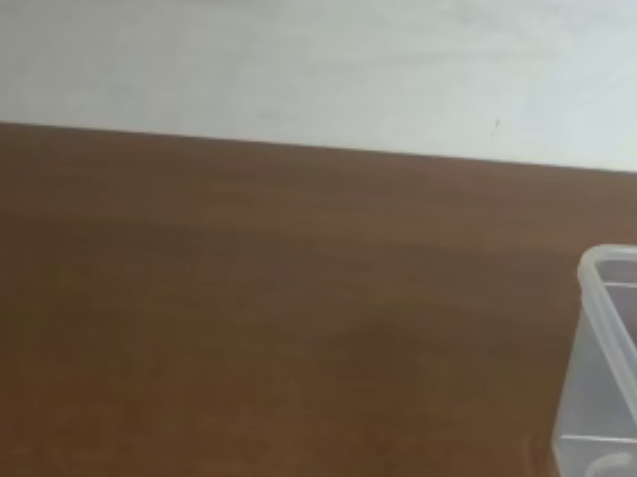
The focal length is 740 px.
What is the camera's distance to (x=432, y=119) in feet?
2.028

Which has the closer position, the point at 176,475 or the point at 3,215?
the point at 176,475

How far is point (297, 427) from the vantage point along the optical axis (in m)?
0.341

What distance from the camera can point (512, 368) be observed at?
394 mm

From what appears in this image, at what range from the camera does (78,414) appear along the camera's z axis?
0.336 meters

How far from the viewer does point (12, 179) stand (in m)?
0.532

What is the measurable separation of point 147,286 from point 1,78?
28.8 centimetres

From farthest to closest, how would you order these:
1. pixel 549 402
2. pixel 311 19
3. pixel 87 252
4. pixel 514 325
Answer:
pixel 311 19
pixel 87 252
pixel 514 325
pixel 549 402

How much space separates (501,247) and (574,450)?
20.8cm

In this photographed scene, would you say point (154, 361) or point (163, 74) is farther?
point (163, 74)

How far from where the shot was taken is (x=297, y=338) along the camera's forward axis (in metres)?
0.399

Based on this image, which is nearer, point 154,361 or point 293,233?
point 154,361

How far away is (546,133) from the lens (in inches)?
24.51

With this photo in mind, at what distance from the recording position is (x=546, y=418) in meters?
0.361

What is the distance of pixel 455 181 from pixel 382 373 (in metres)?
0.248

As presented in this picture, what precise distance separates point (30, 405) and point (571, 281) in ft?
1.069

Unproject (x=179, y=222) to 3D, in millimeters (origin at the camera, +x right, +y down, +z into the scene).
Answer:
(-94, -11, 498)

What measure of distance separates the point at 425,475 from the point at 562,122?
387 millimetres

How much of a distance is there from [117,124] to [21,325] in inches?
10.83

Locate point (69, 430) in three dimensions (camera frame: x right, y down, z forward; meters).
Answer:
(-0.111, 0.086, 0.327)

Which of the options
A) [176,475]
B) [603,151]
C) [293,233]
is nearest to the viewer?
[176,475]

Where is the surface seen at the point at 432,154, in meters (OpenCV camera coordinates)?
(0.096, -0.071, 0.633)

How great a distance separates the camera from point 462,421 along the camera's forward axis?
356 mm
